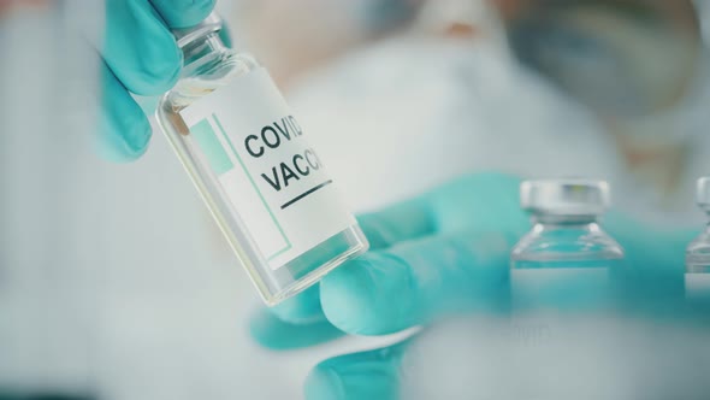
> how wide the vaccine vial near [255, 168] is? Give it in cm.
The vaccine vial near [255, 168]: about 2.3 cm.
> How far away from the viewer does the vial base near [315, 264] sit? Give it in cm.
19.7 cm or so.
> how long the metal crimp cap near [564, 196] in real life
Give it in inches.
Looks like 0.8 in.
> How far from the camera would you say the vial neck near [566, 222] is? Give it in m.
Maybe 0.233 m.
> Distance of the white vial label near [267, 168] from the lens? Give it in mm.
Maybe 193 mm.
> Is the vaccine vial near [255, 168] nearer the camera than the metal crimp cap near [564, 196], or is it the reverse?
The vaccine vial is closer to the camera.
